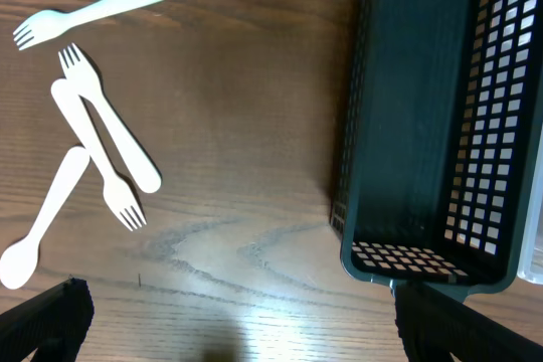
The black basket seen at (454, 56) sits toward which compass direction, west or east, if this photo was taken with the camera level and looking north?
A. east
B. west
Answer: A
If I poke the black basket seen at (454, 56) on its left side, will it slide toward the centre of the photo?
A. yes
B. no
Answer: B
